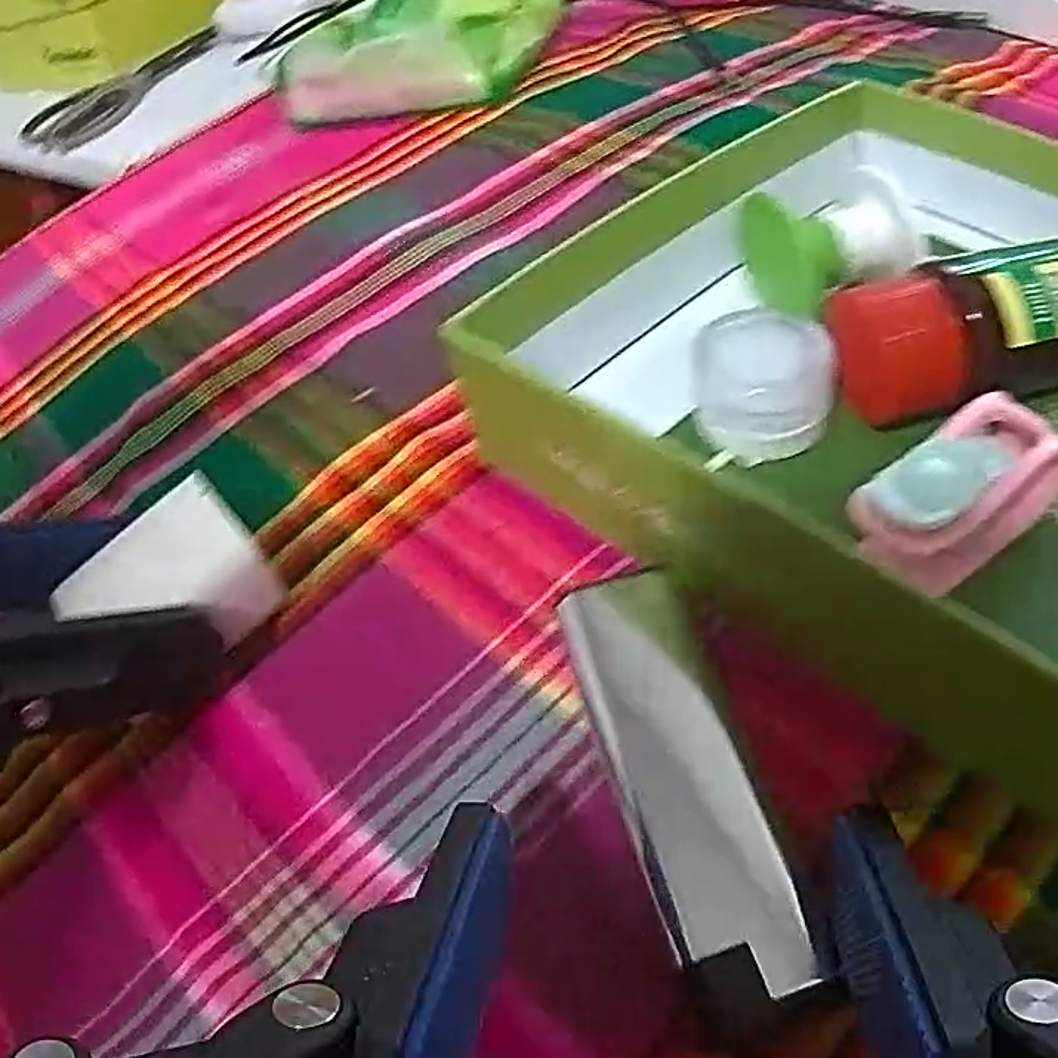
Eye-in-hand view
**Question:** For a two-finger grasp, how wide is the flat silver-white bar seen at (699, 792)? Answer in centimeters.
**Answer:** 1.8 cm

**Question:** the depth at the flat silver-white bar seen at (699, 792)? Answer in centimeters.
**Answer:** 12.2 cm

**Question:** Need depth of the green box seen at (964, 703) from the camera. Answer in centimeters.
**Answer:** 12.3 cm

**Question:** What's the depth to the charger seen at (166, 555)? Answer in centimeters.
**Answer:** 15.0 cm

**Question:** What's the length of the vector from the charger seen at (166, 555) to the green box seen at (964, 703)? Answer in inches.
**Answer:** 5.4 in

